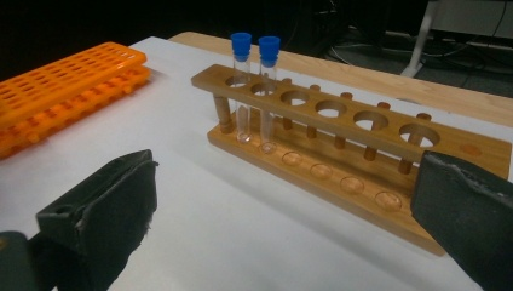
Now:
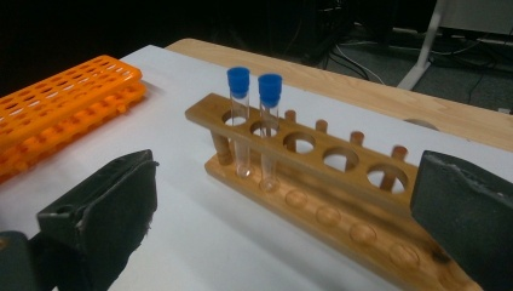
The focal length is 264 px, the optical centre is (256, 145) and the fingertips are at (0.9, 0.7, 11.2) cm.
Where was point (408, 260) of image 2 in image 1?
[391, 203]
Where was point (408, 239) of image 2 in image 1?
[392, 188]
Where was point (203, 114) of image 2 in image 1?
[208, 79]
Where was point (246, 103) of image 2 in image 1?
[247, 70]
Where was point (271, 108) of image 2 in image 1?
[270, 68]
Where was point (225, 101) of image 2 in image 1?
[228, 69]
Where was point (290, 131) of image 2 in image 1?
[287, 90]
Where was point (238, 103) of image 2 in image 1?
[240, 71]
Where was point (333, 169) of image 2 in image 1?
[327, 116]
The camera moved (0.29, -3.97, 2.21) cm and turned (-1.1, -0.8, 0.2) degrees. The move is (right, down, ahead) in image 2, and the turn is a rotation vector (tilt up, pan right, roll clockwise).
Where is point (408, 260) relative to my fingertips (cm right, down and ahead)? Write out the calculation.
In image 1: (391, 203)
Lens distortion: small
Without the rotation = (391, 203) rotated by (1.1, 0.8, -0.2) degrees = (395, 198)
Parallax in y = 198 − 260 = -62 px
Pixels from centre = 198 − 145 = 53 px
Depth = (focal length × move down − pixels from centre × move ahead) / parallax = (264 × (-3.97) − 53 × 2.21) / (-62) = (-1048.08 − 117.13) / (-62) = -1165.21 / (-62) = 18.8 cm
Right of the camera = (x − centre x) × depth / focal length = (408 − 256) × 18.8 / 264 = 10.8 cm
Down from the camera = (y − centre y) × depth / focal length = (260 − 145) × 18.8 / 264 = 8.2 cm
From the fingertips = (right, down, depth) − fingertips = (10.8, 8.2, 18.8) − (0.9, 0.7, 11.2) = (9.9, 7.5, 7.6) cm
Between the fingers? no
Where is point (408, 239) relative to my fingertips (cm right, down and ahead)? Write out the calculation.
In image 1: (392, 188)
Lens distortion: small
Without the rotation = (392, 188) rotated by (1.1, 0.8, -0.2) degrees = (396, 183)
Parallax in y = 183 − 239 = -56 px
Pixels from centre = 183 − 145 = 38 px
Depth = (focal length × move down − pixels from centre × move ahead) / parallax = (264 × (-3.97) − 38 × 2.21) / (-56) = (-1048.08 − 83.98) / (-56) = -1132.06 / (-56) = 20.2 cm
Right of the camera ≈ 11.8 cm
Down from the camera ≈ 7.3 cm
From the fingertips = (right, down, depth) − fingertips = (11.8, 7.3, 20.2) − (0.9, 0.7, 11.2) = (10.9, 6.6, 9.0) cm
Between the fingers? no
